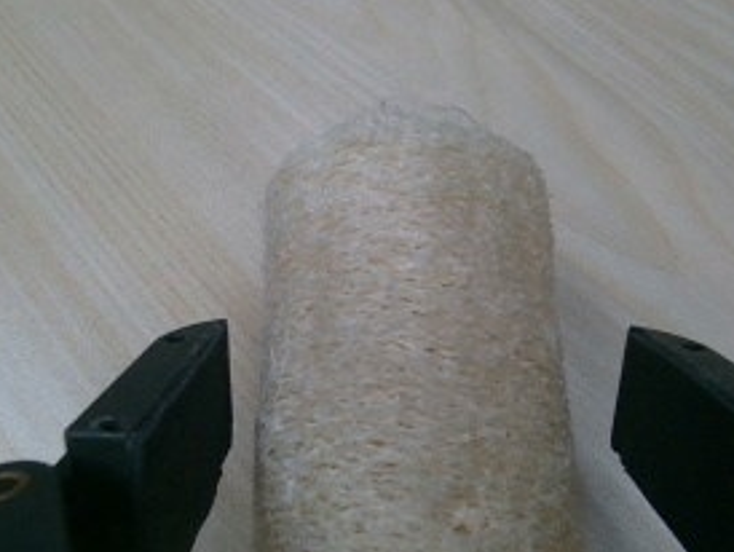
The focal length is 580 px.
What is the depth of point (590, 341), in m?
0.126
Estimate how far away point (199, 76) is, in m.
0.150
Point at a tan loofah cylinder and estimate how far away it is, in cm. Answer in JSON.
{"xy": [419, 534], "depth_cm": 6.9}
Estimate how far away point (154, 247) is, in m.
0.132
